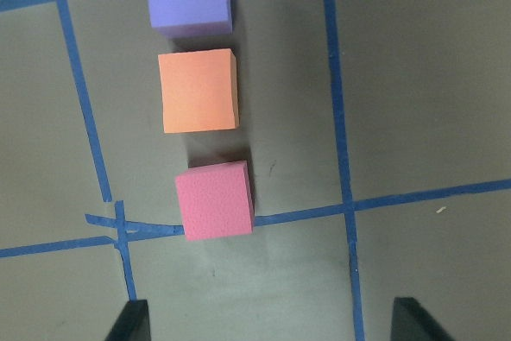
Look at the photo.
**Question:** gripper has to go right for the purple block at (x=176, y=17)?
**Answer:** no

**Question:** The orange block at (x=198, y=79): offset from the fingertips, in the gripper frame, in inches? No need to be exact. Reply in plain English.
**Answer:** Go 2 inches left, 4 inches up and 7 inches forward.

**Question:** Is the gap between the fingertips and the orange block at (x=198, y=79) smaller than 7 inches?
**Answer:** no

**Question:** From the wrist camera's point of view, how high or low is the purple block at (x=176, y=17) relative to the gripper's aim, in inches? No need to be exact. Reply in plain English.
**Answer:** I'd say 6 inches up.

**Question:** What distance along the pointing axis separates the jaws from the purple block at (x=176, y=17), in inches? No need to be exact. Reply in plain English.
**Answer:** About 7 inches.

